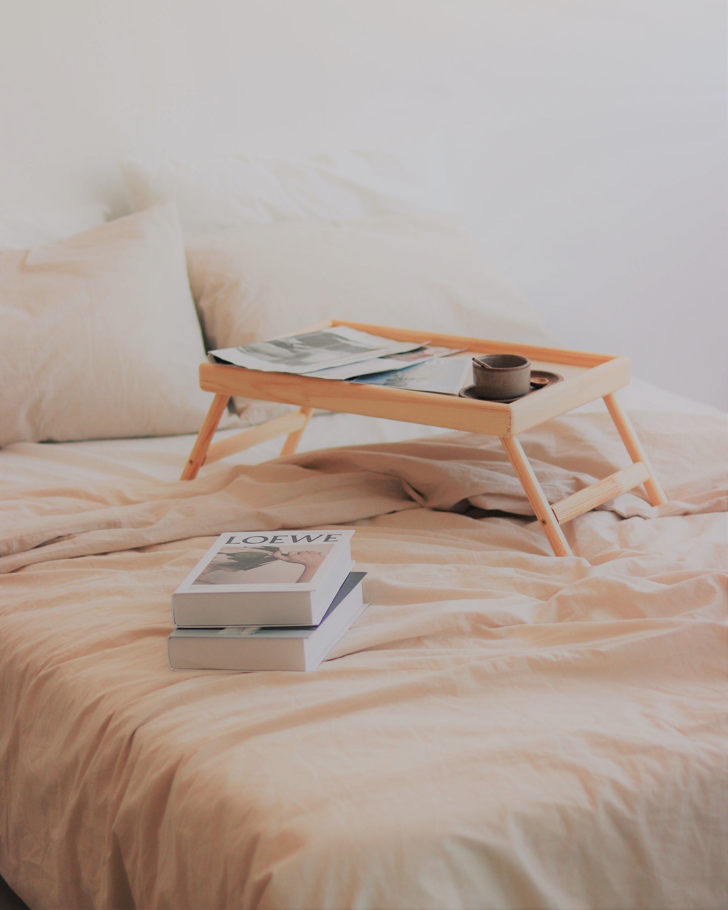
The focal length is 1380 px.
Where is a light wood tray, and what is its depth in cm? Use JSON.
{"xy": [441, 414], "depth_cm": 166.6}
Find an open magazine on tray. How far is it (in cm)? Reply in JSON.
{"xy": [314, 351], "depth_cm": 186.3}
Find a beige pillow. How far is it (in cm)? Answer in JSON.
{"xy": [348, 280], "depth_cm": 224.8}
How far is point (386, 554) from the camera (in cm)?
161.3
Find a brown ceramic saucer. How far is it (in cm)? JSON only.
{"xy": [535, 385], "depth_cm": 176.0}
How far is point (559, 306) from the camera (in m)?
3.003
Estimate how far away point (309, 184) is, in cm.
253.2
